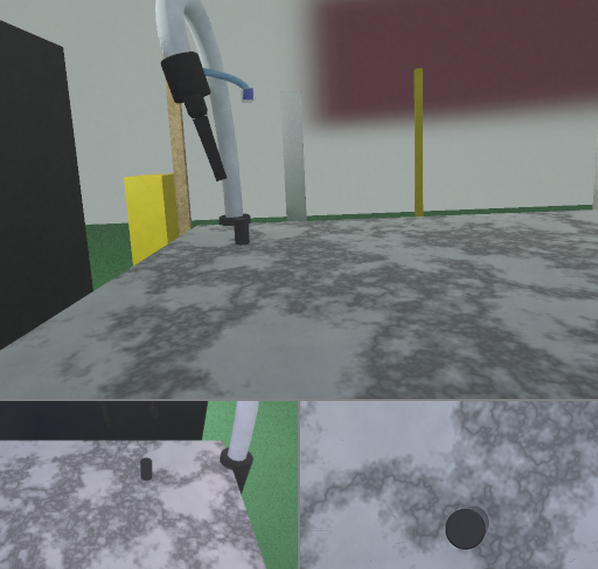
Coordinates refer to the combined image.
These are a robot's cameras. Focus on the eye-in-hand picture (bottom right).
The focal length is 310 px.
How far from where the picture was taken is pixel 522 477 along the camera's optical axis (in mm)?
287

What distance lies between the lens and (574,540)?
277mm

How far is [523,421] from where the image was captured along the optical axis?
28.8 cm

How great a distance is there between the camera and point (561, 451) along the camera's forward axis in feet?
0.92

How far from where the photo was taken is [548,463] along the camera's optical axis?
283mm

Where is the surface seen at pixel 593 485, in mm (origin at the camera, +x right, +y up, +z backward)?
(133, 0, -275)

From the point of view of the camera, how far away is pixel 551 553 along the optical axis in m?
0.28

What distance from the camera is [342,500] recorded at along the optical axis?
31.8cm

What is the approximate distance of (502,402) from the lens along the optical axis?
0.29m

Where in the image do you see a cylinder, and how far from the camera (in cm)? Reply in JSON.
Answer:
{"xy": [467, 527], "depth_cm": 24.0}
